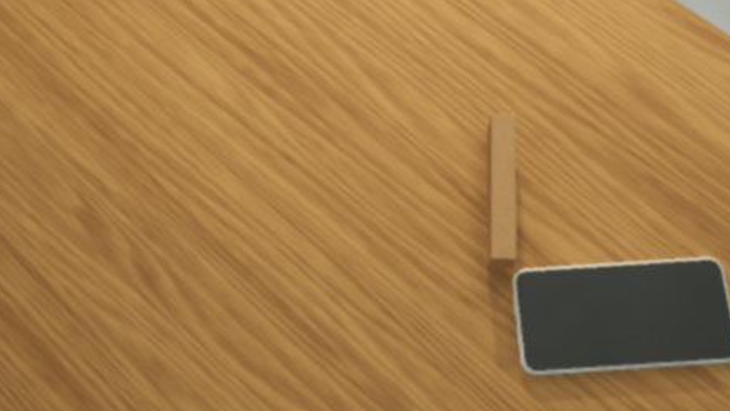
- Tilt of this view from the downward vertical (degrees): 16
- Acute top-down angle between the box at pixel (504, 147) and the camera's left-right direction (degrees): 87
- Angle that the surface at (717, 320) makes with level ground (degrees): 0
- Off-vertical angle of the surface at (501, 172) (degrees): 89
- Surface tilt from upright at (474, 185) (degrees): 90
